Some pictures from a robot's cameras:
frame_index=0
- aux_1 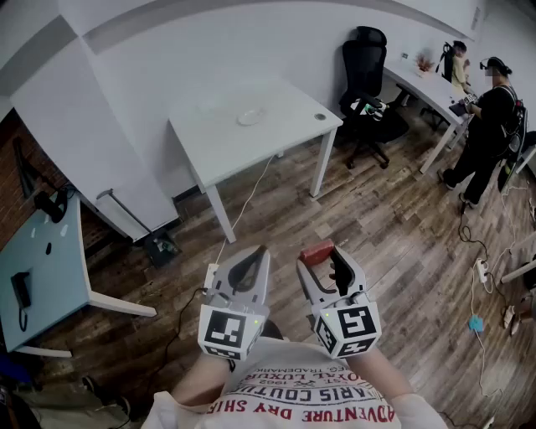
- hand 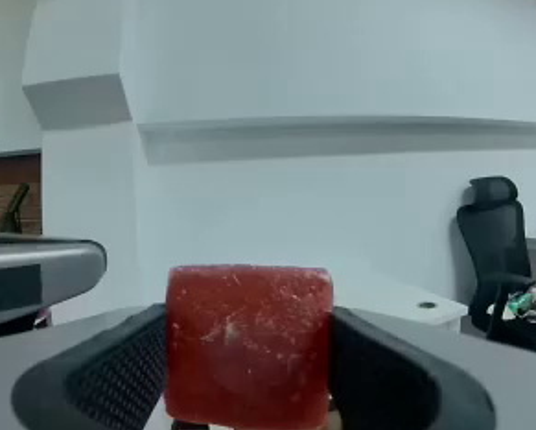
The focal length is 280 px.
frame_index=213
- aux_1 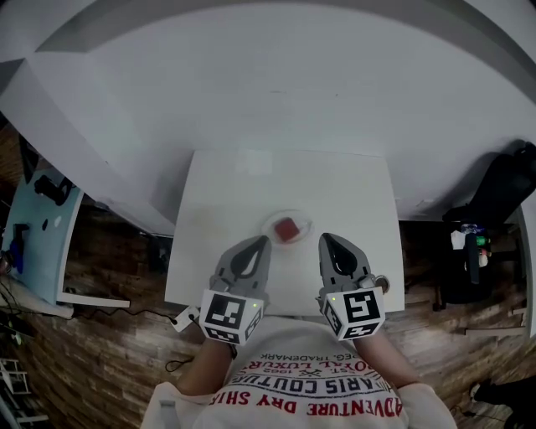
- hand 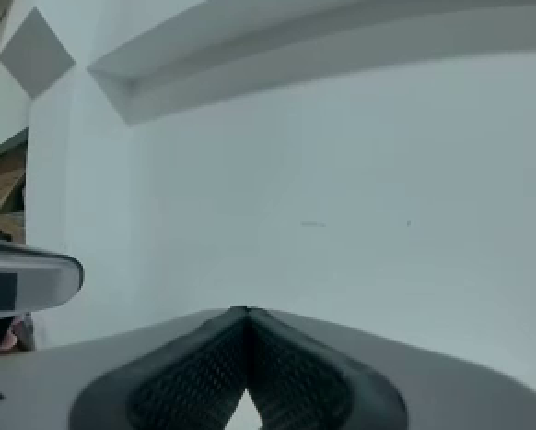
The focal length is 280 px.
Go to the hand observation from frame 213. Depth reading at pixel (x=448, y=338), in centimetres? Roughly 43 cm.
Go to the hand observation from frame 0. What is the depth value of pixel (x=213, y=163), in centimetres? 121 cm, roughly.
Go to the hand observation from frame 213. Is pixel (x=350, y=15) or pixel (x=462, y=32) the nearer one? I'd say pixel (x=462, y=32).
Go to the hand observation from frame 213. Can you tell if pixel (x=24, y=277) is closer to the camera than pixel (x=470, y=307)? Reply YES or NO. YES
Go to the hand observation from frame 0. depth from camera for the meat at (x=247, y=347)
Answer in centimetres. 11 cm or so.
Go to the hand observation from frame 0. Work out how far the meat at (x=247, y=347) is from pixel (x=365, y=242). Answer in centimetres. It comes to 134 cm.
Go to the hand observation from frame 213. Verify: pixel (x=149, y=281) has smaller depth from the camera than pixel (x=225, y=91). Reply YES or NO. NO
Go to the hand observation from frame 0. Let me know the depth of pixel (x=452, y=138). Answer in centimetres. Pixel (x=452, y=138) sits about 145 cm away.
